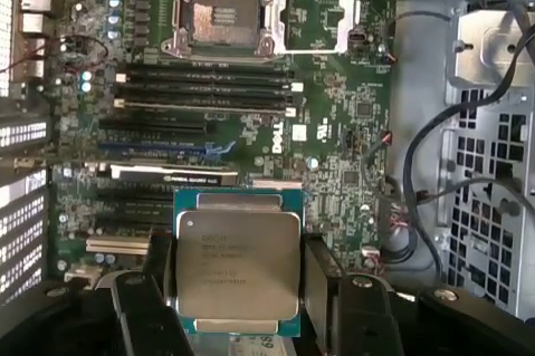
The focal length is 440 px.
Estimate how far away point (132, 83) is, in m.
0.365
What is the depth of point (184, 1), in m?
0.371
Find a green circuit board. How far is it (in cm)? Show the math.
Location: (240, 108)
Edges: (49, 87), (388, 95)
Apparent size = √((388 − 49)² + (95 − 87)²) = 339 px
Physical size ≈ 28.8 cm
Distance = focal length × physical size / apparent size = 440 × 28.8 / 339 = 37.4 cm
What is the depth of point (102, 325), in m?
0.103
